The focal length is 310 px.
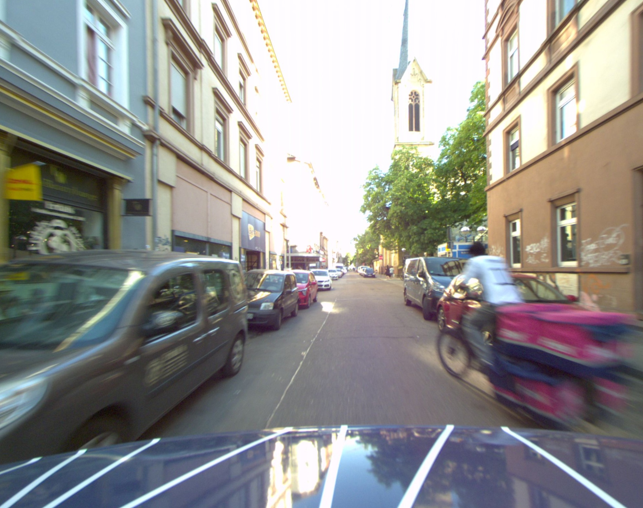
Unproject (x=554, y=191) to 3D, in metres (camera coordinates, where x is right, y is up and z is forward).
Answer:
(7.28, 1.94, 9.31)

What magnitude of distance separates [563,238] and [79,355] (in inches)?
460

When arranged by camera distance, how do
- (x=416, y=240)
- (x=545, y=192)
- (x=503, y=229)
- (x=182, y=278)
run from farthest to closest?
(x=416, y=240) → (x=503, y=229) → (x=545, y=192) → (x=182, y=278)

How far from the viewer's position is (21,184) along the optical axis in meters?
5.19

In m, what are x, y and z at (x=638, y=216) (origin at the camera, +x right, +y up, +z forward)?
(7.05, 0.84, 6.48)

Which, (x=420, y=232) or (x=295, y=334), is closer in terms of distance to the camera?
(x=295, y=334)

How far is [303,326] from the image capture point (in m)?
9.19

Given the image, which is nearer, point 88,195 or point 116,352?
point 116,352

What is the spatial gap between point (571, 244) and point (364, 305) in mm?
7552

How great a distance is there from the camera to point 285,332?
854 cm

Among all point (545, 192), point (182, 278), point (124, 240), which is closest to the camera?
point (182, 278)

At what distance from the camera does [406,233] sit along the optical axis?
25.8m

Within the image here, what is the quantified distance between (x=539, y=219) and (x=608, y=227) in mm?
2876

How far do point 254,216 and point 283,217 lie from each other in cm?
808

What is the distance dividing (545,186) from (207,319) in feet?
35.6

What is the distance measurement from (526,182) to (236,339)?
447 inches

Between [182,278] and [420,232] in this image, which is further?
[420,232]

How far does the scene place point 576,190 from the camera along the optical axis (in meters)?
8.36

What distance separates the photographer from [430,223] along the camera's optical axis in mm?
24053

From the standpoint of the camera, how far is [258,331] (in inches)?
304

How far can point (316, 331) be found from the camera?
8280 millimetres

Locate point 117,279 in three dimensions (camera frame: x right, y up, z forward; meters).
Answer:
(-1.84, -0.24, 2.98)

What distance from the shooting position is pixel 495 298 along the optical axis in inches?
120
